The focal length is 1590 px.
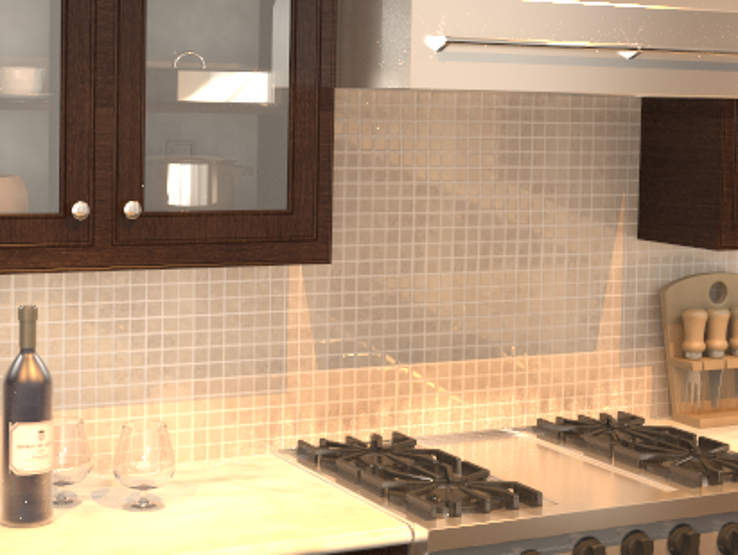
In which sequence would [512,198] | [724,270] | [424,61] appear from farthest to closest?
[724,270] → [512,198] → [424,61]

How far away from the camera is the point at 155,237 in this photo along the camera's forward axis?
2.87 metres

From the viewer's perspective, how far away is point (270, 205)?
9.74 feet

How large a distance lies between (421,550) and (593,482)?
1.67 feet

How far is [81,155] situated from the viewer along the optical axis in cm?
279

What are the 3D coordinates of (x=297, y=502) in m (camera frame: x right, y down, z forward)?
(-0.13, 0.41, 2.96)

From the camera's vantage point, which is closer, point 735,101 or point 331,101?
point 331,101

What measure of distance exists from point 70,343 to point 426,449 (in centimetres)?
74

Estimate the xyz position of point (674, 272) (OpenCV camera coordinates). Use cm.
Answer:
(73, -1, 377)

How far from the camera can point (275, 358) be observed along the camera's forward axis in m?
3.33

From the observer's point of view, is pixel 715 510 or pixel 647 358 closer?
pixel 715 510

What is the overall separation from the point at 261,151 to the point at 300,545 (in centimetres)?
73

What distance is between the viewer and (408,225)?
344cm

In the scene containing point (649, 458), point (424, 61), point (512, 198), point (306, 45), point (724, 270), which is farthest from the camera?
point (724, 270)

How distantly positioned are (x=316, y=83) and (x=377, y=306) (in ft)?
2.06

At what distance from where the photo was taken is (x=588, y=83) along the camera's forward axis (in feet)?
9.49

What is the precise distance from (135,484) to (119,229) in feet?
1.49

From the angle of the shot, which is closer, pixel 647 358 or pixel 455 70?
pixel 455 70

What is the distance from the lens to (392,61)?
2783 millimetres

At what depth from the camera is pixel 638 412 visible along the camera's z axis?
12.4 feet

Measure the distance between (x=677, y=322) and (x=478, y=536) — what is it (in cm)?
112

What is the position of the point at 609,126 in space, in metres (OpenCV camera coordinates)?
(0.56, -0.35, 3.64)

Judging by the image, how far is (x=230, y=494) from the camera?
3.00m
